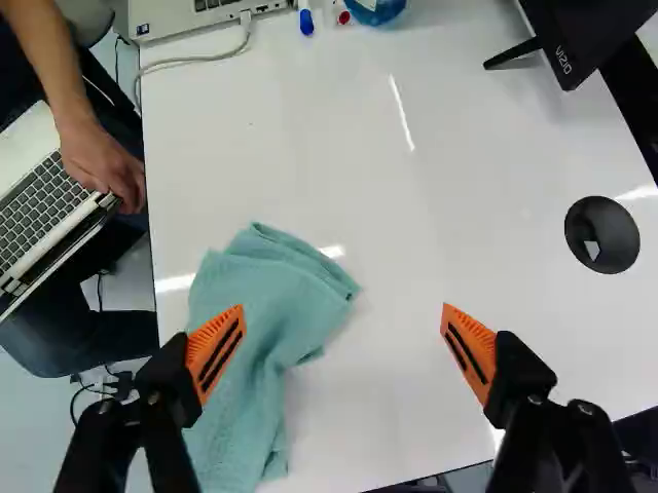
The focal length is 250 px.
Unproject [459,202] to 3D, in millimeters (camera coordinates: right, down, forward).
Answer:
(136, -60, 277)

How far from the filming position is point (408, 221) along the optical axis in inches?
10.84

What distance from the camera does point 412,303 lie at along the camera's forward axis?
258 mm

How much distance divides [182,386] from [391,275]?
205 mm

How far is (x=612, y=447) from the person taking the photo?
0.270ft

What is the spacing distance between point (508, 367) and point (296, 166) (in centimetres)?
27.1

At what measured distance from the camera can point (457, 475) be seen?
229mm

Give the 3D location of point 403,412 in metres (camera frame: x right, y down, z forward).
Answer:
(0.063, 0.152, 0.237)

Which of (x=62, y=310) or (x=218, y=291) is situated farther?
(x=62, y=310)

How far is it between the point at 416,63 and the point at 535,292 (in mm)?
311

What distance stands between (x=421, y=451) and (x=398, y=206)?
9.69 inches

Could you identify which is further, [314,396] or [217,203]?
[217,203]

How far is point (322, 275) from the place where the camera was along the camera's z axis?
0.791 feet

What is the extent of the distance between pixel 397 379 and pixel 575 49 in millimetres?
374

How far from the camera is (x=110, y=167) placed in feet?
1.267

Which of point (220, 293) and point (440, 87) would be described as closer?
point (220, 293)

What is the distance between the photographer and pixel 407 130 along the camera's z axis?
296 millimetres

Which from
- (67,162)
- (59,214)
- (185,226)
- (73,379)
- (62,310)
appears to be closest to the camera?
(185,226)

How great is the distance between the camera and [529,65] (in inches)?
12.15

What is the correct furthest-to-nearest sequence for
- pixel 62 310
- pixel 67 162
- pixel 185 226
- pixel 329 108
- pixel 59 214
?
pixel 62 310, pixel 59 214, pixel 67 162, pixel 329 108, pixel 185 226

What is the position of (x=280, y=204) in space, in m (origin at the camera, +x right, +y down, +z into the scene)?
(-0.067, -0.059, 0.283)

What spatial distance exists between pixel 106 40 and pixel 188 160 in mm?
1755

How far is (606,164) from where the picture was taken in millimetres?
280
